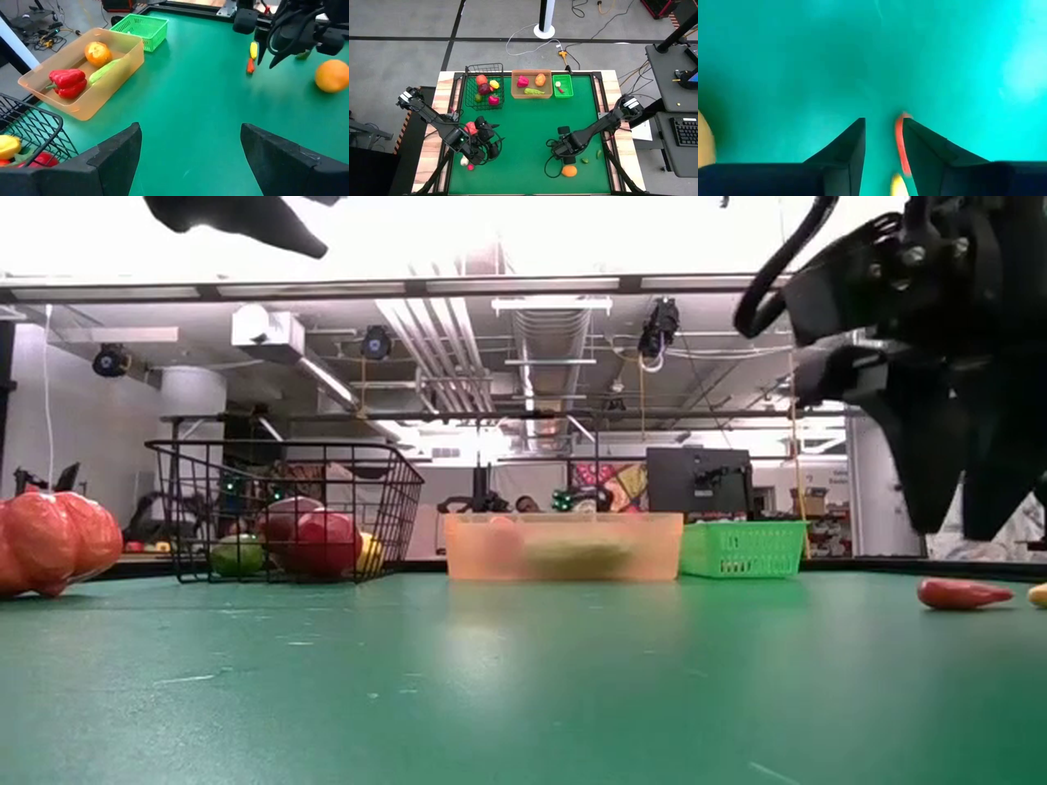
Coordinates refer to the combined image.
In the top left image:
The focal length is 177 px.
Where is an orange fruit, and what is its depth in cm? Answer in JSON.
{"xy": [97, 53], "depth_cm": 45.9}
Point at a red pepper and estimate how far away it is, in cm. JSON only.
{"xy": [66, 81], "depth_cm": 39.3}
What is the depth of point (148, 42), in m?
0.493
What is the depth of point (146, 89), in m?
0.430
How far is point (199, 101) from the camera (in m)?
0.391
